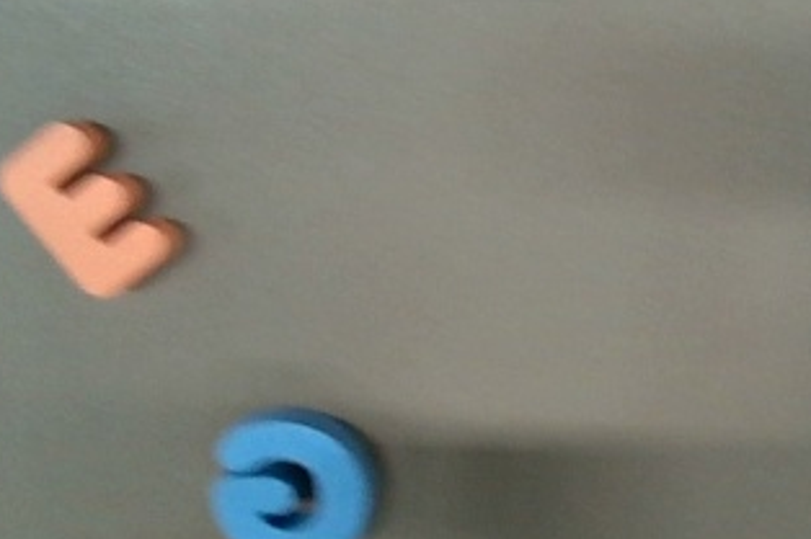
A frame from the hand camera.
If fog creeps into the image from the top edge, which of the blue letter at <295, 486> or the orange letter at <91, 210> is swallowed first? the orange letter
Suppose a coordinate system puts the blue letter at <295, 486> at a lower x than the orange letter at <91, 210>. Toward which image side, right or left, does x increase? left
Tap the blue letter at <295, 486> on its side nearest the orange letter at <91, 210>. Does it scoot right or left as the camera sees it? right
